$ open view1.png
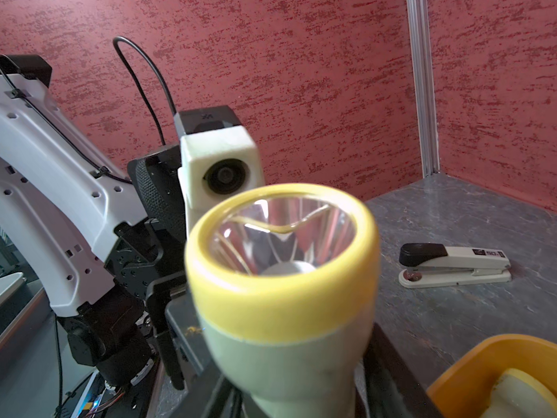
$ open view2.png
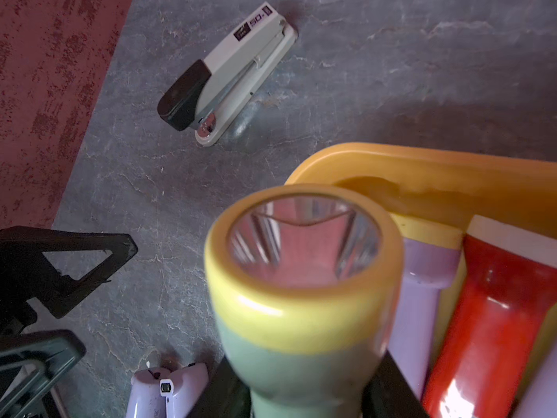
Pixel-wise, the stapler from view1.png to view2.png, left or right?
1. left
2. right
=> 1.
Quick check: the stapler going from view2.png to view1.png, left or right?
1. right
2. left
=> 1.
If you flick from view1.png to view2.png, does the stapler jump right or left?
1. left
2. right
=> 1.
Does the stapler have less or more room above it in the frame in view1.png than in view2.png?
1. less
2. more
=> 2.
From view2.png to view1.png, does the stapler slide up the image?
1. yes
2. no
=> 2.
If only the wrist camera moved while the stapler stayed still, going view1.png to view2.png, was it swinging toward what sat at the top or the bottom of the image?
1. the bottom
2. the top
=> 1.
